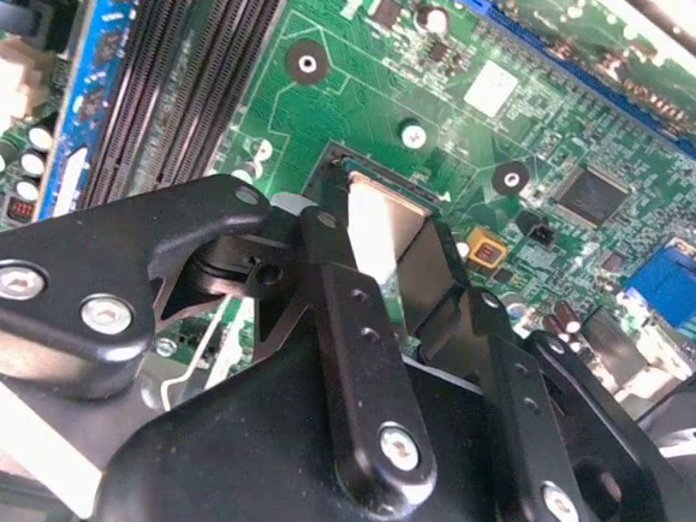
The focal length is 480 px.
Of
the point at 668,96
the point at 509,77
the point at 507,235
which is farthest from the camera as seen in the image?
the point at 507,235

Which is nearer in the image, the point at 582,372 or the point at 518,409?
the point at 518,409

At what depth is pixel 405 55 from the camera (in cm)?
13.4

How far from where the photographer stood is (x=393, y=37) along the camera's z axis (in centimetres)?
13.2

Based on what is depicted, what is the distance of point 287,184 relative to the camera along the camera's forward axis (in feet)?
0.50

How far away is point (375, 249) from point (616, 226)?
87mm

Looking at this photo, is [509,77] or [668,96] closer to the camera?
[668,96]

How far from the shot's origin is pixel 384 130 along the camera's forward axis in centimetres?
14.6

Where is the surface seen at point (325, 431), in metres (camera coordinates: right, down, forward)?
(-0.003, 0.025, 0.069)

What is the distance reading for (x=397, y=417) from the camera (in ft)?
0.23

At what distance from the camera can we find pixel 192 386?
0.18m

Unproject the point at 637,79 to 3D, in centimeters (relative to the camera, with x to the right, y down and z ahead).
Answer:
(6.0, -3.7, 9.6)

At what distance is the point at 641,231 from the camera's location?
6.72 inches

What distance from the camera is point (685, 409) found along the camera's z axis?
137 millimetres

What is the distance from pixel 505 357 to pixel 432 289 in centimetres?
4.4

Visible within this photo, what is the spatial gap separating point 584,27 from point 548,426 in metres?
0.07

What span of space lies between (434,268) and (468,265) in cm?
3.2

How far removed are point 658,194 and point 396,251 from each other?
9.3cm

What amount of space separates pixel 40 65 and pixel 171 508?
0.395 feet

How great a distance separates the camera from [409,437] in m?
0.07

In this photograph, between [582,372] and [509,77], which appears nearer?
[582,372]

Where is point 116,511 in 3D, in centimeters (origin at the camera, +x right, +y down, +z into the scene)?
(-2.5, 2.7, 5.1)

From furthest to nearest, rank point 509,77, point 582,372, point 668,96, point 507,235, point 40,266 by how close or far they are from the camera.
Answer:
point 507,235 > point 509,77 > point 582,372 > point 668,96 > point 40,266
